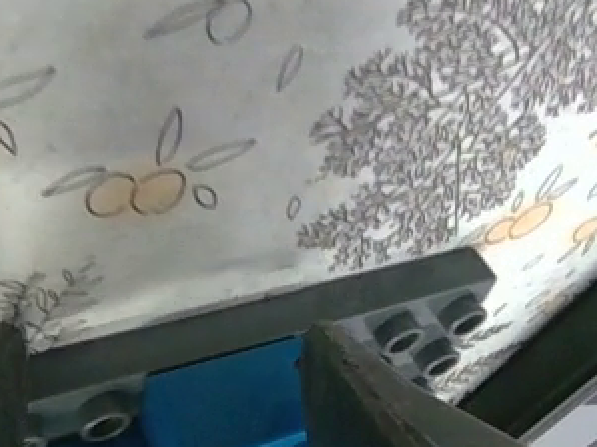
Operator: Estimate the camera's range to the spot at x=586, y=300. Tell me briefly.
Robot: It's about 24.0 cm away.
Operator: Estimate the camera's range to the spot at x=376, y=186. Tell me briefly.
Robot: It's about 16.0 cm away.
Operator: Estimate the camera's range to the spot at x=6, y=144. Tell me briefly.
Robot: It's about 11.2 cm away.
